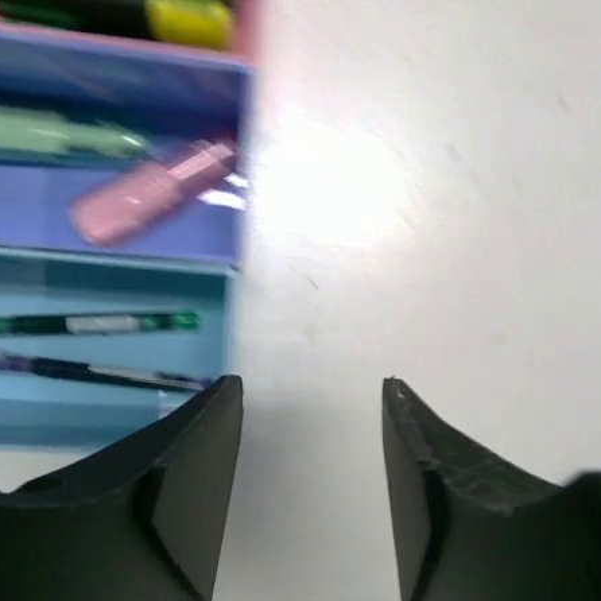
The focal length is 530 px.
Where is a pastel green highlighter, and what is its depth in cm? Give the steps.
Pixel: (43, 134)
Edges: (43, 164), (48, 112)
Apparent size = √((48 − 43)² + (164 − 112)²) = 52 px
Physical size ≈ 2.3 cm
Distance = focal length × physical size / apparent size = 530 × 2.3 / 52 = 23.4 cm
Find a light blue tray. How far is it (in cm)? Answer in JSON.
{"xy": [57, 411], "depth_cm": 25.4}
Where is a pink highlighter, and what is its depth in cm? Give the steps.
Pixel: (151, 202)
Edges: (81, 232), (234, 147)
Apparent size = √((234 − 81)² + (232 − 147)²) = 175 px
Physical size ≈ 8.1 cm
Distance = focal length × physical size / apparent size = 530 × 8.1 / 175 = 24.5 cm
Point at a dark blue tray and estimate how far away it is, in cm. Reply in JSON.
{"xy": [70, 82], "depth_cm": 21.7}
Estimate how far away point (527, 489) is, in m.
0.072
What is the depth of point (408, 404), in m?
0.118
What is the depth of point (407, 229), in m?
0.280
